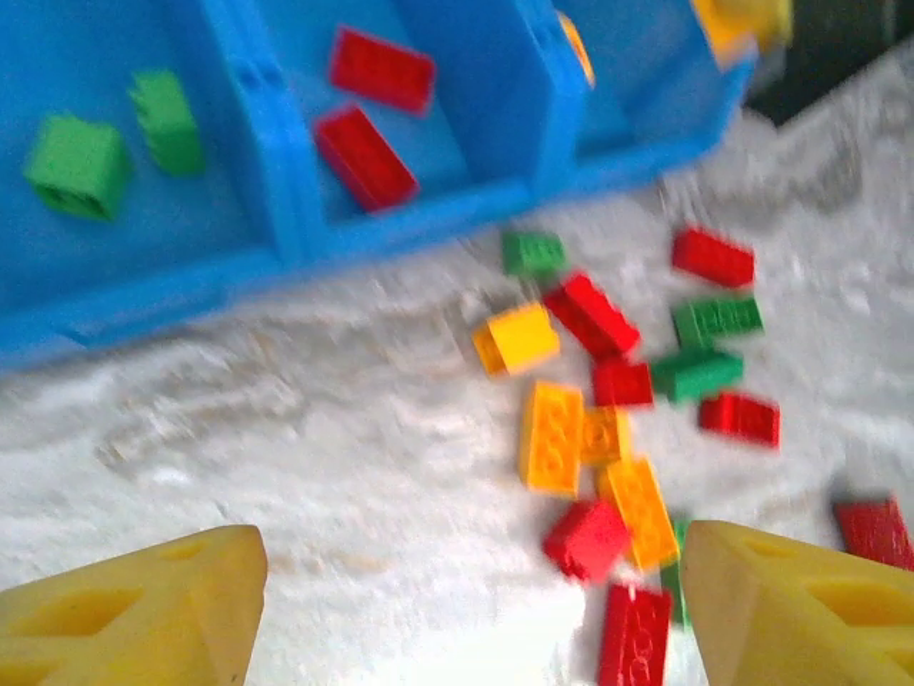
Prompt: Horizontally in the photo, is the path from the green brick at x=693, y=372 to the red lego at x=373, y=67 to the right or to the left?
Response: left

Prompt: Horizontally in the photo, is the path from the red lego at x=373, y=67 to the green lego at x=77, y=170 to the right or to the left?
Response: left

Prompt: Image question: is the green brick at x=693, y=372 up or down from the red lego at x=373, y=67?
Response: down

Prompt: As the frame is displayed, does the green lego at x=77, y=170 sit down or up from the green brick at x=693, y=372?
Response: up

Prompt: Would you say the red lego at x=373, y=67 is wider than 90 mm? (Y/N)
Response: N.

